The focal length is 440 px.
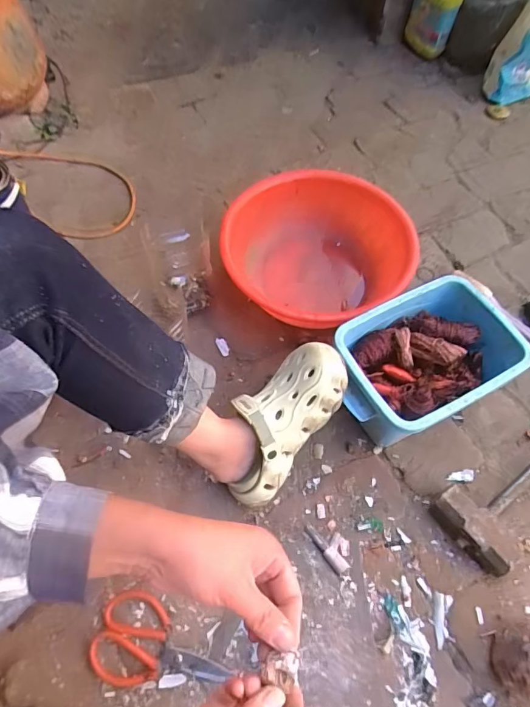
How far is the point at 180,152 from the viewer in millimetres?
1128

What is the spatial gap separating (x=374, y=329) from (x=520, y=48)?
1.01 meters

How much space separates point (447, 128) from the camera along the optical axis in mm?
1162

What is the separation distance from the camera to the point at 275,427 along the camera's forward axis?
2.050 feet

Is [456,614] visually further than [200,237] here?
No

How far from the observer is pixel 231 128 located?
3.870ft

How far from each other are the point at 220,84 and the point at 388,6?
61.2 cm

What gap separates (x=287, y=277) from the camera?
3.054 feet

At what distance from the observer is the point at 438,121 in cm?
117.5

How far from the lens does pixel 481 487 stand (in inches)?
27.85

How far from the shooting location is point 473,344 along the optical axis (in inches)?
28.35

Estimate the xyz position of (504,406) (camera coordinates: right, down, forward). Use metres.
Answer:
(0.416, 0.092, 0.770)

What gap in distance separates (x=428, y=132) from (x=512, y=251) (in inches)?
17.05

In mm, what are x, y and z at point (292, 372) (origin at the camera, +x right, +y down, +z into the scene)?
(40, 27, 644)

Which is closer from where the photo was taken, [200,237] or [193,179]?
[200,237]

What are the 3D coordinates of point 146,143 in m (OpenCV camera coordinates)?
(-0.295, -0.525, 1.106)

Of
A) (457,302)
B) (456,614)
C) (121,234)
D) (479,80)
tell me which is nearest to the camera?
(456,614)

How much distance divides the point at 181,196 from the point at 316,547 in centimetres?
82.7

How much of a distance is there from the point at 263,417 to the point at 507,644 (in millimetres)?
410

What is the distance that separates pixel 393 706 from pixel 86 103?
146.5 cm

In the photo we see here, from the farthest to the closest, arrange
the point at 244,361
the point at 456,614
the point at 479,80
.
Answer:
the point at 479,80 > the point at 244,361 > the point at 456,614

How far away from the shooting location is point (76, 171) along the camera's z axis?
42.49 inches

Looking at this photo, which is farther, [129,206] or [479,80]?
[479,80]
